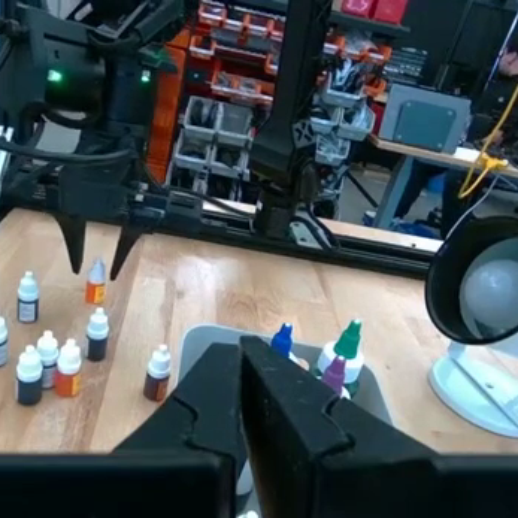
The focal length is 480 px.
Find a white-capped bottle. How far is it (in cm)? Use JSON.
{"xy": [29, 293], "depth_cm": 43.3}
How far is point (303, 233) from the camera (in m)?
0.699
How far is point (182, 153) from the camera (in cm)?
233.7
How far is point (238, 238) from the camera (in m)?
0.676
